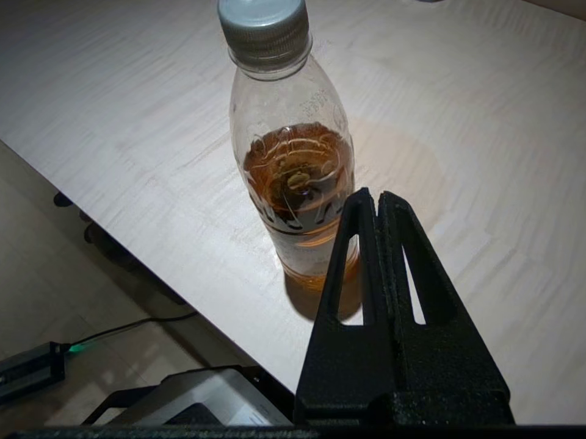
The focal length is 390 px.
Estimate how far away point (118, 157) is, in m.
0.418
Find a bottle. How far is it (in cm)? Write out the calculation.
Pixel: (289, 146)
Endpoints: (233, 151), (349, 133)
Size in the image = sqrt((349 - 233)^2 + (151 - 133)^2) = 117 px
Real size: about 6.2 cm
Depth = focal length * real size / size in the image = 390 * 6.2 / 117 = 20.7 cm
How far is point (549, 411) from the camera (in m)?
0.274
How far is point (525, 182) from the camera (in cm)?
36.5
